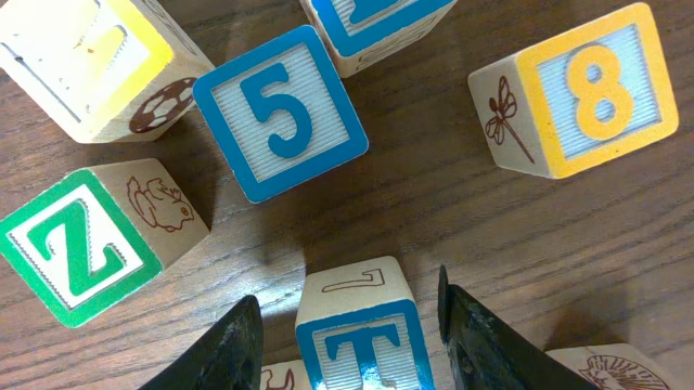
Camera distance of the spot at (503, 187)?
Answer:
Roughly 111 millimetres
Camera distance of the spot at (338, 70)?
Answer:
Roughly 90 millimetres
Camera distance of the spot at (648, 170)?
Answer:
Roughly 111 millimetres
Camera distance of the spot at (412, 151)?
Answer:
Roughly 108 millimetres
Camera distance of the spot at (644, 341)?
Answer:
Roughly 119 millimetres
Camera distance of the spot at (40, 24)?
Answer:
Roughly 70 millimetres
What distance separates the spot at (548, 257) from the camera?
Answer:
Roughly 115 millimetres
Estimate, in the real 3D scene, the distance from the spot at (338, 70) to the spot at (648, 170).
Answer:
Roughly 103 millimetres
